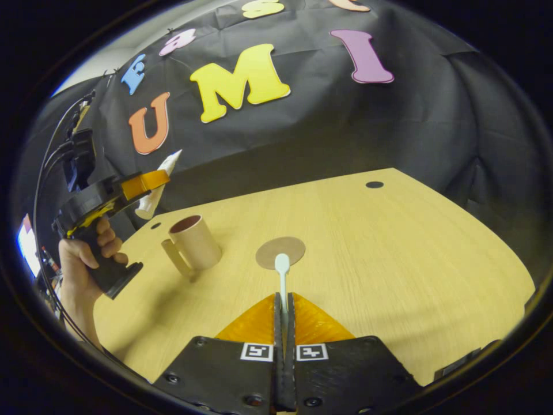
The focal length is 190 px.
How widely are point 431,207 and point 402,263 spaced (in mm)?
202

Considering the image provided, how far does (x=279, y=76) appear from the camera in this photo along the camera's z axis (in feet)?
1.57

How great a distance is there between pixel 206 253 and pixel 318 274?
0.676 feet

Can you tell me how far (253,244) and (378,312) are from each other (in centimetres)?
27.7

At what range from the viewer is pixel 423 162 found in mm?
488

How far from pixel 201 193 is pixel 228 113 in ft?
1.26

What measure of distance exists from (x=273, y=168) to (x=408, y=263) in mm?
540

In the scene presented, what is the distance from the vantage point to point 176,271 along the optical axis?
0.34 meters

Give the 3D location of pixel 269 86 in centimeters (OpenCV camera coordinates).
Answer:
(-3.1, -46.9, 50.6)

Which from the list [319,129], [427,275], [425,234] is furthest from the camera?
[319,129]

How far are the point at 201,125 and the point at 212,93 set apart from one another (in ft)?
0.51

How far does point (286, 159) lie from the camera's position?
2.019ft

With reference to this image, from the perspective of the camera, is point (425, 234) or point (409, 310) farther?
point (425, 234)

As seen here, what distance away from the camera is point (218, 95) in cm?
55.8

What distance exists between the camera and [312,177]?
2.069ft

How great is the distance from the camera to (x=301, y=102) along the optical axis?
506 mm

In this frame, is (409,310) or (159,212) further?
(159,212)

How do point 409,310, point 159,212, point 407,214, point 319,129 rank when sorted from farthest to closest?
1. point 159,212
2. point 319,129
3. point 407,214
4. point 409,310

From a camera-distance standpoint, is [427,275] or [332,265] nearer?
[427,275]

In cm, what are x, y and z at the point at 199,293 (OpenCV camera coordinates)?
(-13.4, 16.4, 26.4)

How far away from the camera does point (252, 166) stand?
2.131 feet

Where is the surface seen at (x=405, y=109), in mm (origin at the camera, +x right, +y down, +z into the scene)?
(417, -379, 416)

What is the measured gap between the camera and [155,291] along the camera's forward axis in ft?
0.94
